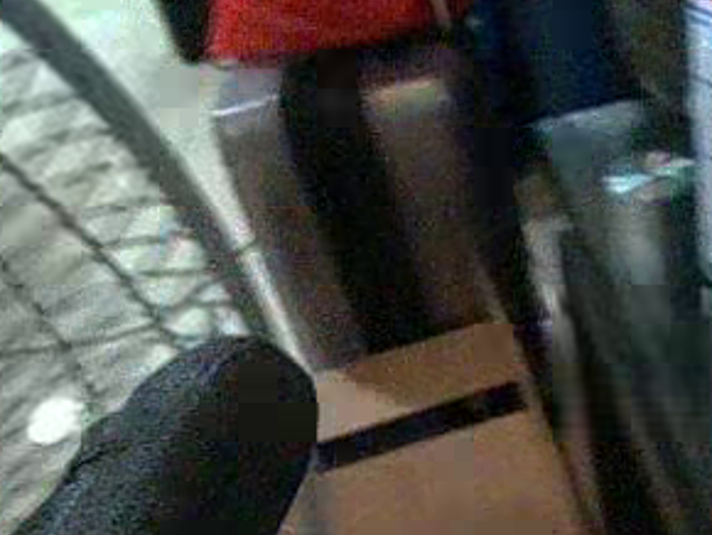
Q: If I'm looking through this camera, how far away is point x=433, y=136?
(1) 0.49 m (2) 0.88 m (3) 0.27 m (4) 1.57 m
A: (2)
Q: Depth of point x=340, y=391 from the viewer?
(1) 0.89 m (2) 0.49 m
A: (1)
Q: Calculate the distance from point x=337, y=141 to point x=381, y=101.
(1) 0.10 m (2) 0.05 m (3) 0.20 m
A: (2)
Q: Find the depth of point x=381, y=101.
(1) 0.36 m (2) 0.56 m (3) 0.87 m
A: (3)
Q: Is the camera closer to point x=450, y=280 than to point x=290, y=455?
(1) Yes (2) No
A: (2)
